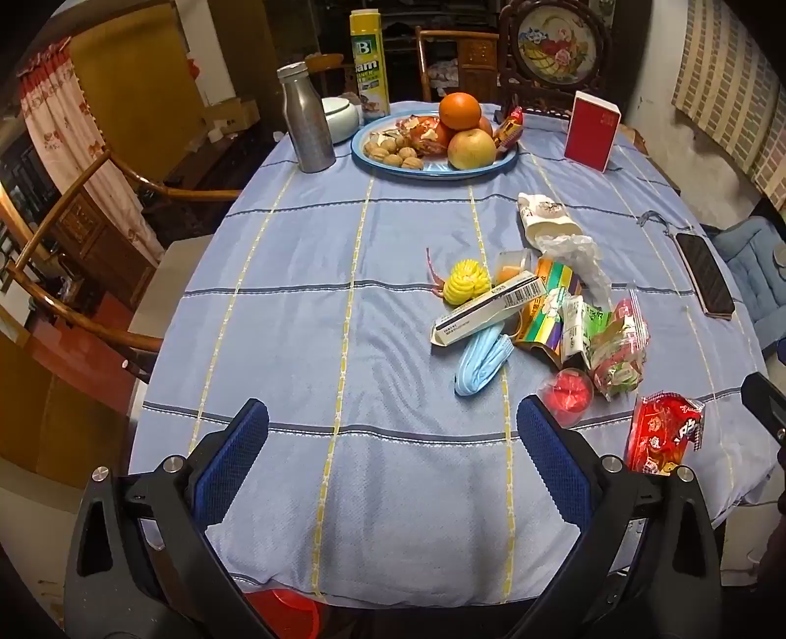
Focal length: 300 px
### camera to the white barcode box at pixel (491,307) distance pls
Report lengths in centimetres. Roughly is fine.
around 25 centimetres

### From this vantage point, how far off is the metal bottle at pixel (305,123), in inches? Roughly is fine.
around 17 inches

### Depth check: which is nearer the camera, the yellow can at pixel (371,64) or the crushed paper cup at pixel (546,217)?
the crushed paper cup

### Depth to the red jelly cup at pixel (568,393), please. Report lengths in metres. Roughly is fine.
around 0.23 metres

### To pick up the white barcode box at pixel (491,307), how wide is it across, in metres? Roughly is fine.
around 0.03 metres

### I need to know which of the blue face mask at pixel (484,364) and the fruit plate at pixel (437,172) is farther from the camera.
the fruit plate

